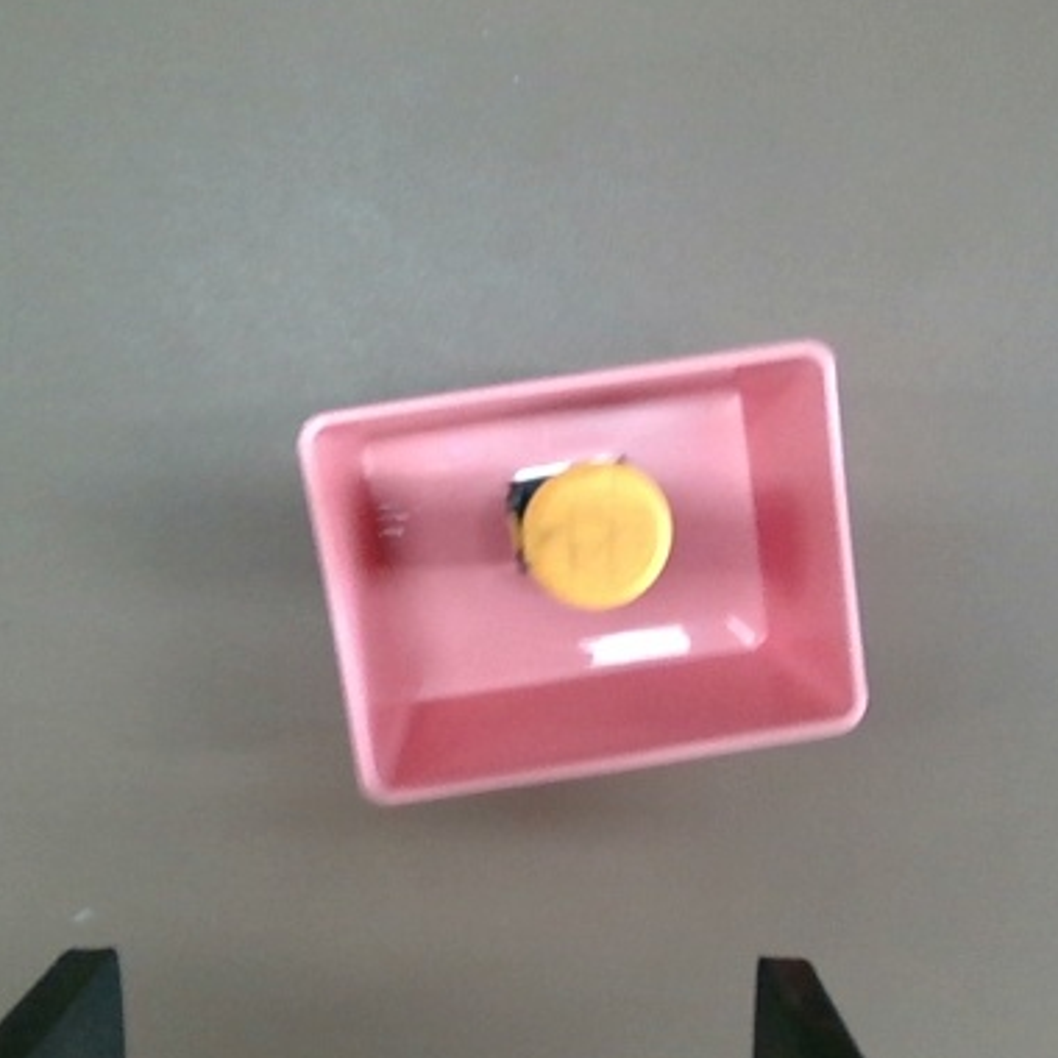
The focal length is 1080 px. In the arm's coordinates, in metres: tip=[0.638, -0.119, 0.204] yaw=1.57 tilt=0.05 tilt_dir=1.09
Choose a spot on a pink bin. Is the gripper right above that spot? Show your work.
Pink bin: at (485, 683)
Spot straight below the gripper: (454, 683)
Offset right in the image ≈ 0.011 m
Offset up in the image ≈ 0.000 m
Image right, in the arm's axes = (cos(yaw), sin(yaw)) = (cos(1.57), sin(1.57)) = (0.001, 1.000)
Image up, in the arm's axes = (-sin(yaw), cos(yaw)) = (-1.000, 0.001)
Move = offset right × image right + offset up × image up = 0.011 × (0.001, 1.000) + 0.000 × (-1.000, 0.001) = (0.000, 0.011) m
Target = tip + move = (0.638, -0.119) + (0.000, 0.011) = (0.638, -0.108) m
Length of the move = √(0.000² + 0.011²) = 0.011 m
Lined up (within 0.02 m)? 0.011 < 0.02, so yes
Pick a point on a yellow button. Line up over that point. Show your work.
Yellow button: at (597, 530)
Spot straight below the gripper: (454, 683)
Offset right in the image ≈ 0.039 m
Offset up in the image ≈ 0.059 m
Image right, in the arm's axes = (cos(yaw), sin(yaw)) = (cos(1.57), sin(1.57)) = (0.001, 1.000)
Image up, in the arm's axes = (-sin(yaw), cos(yaw)) = (-1.000, 0.001)
Move = offset right × image right + offset up × image up = 0.039 × (0.001, 1.000) + 0.059 × (-1.000, 0.001) = (-0.059, 0.039) m
Target = tip + move = (0.638, -0.119) + (-0.059, 0.039) = (0.579, -0.080) m
Length of the move = √((-0.059)² + 0.039²) = 0.071 m
Lined up before the move (within 0.02 m)? 0.071 ≥ 0.02, so no
